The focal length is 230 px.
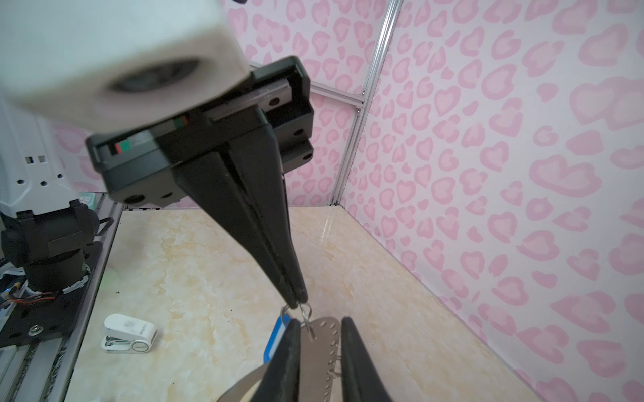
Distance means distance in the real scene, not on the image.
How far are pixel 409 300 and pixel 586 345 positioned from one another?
306mm

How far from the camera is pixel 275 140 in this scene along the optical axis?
10.3 centimetres

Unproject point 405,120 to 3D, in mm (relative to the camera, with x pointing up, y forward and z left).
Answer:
(251, 738, -279)

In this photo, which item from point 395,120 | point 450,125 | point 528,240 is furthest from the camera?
point 395,120

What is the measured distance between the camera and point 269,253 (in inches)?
4.17

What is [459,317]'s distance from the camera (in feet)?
1.921

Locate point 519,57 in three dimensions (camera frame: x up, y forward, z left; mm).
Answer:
(300, 499, -442)

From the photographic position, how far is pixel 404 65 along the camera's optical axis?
739 millimetres

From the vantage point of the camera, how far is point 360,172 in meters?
0.913

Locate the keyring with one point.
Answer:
(276, 337)

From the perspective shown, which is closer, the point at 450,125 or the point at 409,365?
the point at 409,365

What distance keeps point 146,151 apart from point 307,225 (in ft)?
2.182

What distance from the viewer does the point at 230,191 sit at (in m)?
0.099

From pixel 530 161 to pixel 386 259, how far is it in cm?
41.3

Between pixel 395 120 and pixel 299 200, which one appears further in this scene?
pixel 299 200

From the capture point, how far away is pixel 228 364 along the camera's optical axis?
346mm

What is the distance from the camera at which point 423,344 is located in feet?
1.544

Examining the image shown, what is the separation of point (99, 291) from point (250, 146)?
48.6cm
